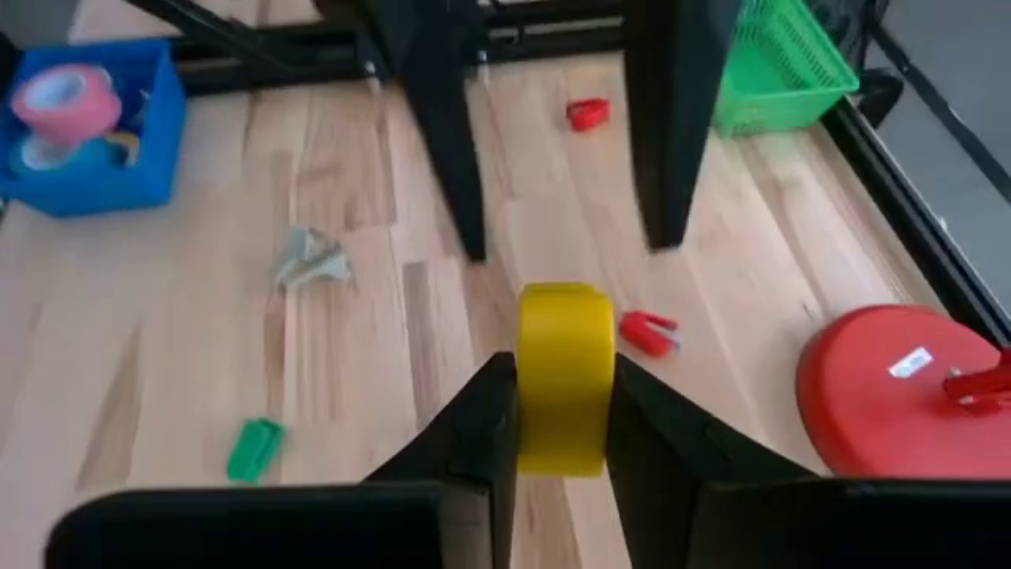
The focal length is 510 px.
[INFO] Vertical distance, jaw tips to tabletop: 240 millimeters.
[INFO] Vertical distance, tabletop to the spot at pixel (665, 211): 265 millimeters.
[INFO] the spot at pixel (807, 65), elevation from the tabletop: 35 millimeters.
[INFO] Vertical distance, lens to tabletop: 344 millimeters.
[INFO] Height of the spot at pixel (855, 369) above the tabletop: 27 millimeters.
